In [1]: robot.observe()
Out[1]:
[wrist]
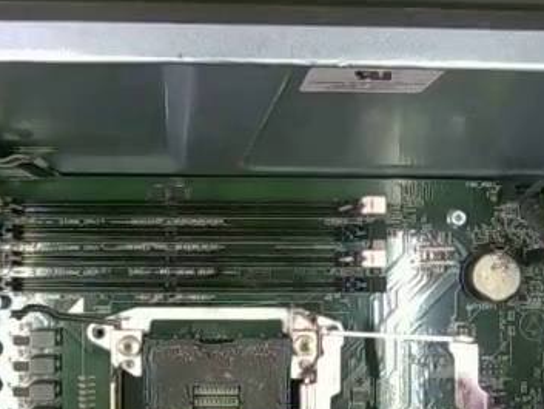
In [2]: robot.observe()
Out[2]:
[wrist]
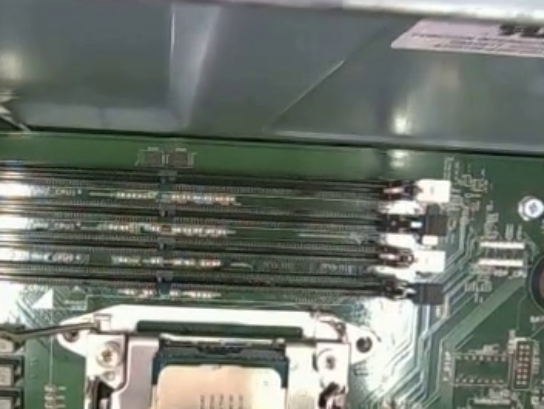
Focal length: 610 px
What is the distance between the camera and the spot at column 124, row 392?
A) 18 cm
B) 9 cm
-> A) 18 cm
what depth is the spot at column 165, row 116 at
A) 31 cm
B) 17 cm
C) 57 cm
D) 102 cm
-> B) 17 cm
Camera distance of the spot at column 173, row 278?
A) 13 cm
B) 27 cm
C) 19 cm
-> C) 19 cm
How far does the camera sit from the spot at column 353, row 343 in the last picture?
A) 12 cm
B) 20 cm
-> B) 20 cm
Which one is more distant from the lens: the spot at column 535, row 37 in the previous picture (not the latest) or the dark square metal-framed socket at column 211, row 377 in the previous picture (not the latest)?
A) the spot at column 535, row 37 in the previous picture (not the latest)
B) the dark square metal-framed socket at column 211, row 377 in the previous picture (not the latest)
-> B) the dark square metal-framed socket at column 211, row 377 in the previous picture (not the latest)
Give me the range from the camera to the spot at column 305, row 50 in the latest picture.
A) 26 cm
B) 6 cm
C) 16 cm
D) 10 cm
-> D) 10 cm
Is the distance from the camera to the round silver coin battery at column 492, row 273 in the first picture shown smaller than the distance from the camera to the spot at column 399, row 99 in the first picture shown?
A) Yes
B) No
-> B) No
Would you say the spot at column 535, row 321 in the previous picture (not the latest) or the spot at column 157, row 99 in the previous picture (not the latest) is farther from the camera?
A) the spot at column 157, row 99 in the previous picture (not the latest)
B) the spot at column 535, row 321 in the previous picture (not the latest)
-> B) the spot at column 535, row 321 in the previous picture (not the latest)
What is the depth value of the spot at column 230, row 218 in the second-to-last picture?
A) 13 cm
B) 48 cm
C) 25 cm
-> C) 25 cm
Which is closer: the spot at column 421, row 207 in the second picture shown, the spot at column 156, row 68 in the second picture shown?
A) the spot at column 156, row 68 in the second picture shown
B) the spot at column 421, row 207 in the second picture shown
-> A) the spot at column 156, row 68 in the second picture shown
